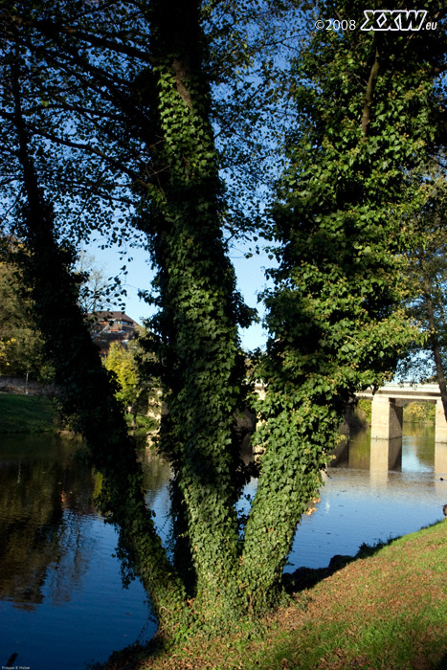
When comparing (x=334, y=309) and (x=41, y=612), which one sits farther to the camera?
(x=41, y=612)

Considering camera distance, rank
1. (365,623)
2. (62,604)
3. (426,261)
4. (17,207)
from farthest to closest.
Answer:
(426,261)
(62,604)
(17,207)
(365,623)

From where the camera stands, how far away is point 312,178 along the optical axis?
28.9ft

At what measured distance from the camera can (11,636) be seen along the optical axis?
10469 millimetres

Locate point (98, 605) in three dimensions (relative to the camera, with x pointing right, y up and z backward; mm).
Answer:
(-2704, -5831, -12195)

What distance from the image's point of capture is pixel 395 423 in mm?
61562

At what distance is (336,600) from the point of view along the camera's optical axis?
9.12 meters

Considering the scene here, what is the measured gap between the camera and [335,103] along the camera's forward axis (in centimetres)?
919

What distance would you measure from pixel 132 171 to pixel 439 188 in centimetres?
800

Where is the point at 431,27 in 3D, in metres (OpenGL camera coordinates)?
(3.28, 4.85, -8.92)

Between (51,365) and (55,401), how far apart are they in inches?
24.1

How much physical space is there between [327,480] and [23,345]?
25.5 metres

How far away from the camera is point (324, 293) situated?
28.0 feet

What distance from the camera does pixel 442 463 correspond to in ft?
133

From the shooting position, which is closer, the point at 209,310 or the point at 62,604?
the point at 209,310

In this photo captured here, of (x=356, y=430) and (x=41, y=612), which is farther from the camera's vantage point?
(x=356, y=430)

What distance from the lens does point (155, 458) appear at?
110 feet

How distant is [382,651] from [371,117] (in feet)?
24.5

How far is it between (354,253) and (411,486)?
74.2ft

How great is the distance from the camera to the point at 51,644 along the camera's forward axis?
407 inches

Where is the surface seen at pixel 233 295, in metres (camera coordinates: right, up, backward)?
(0.16, 0.68, -9.73)

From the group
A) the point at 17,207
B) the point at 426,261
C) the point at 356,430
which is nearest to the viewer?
the point at 17,207

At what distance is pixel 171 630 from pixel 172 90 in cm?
820
